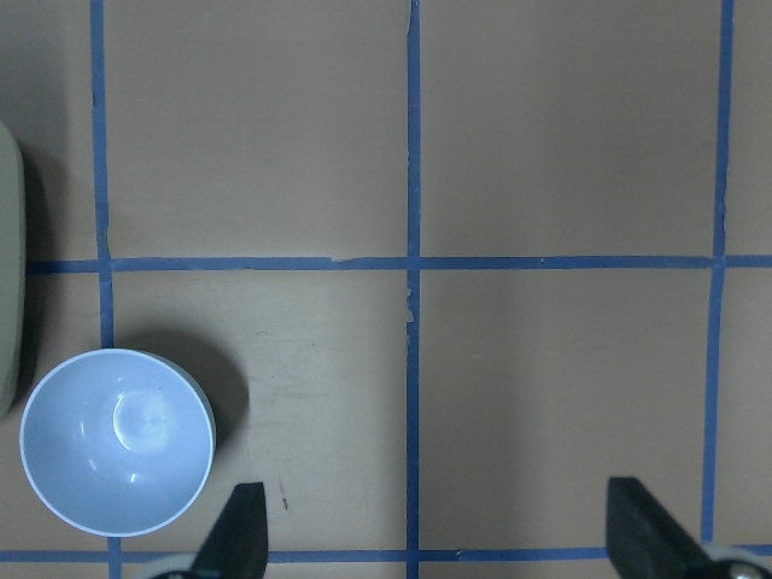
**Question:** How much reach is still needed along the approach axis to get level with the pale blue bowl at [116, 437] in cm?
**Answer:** 26.9

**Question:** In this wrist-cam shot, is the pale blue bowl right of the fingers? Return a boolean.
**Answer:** false

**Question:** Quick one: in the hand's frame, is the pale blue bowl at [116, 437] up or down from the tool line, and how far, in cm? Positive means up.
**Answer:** -8.8

